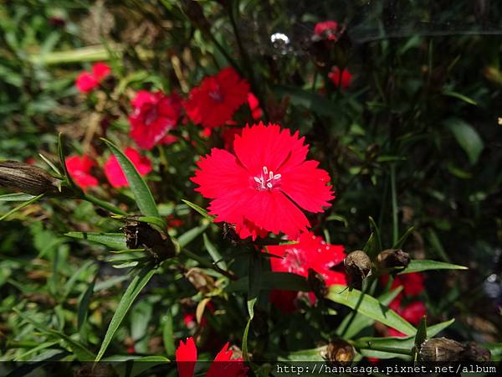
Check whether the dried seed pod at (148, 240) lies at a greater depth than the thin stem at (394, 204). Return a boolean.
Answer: false
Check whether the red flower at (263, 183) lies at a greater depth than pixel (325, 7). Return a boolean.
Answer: false
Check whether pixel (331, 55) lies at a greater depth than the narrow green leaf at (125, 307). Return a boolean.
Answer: true
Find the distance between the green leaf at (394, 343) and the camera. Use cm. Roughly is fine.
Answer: 16 centimeters
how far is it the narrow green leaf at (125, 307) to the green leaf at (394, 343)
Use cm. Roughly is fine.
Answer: 7 centimeters
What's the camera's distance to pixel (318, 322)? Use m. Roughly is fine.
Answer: 0.18 meters
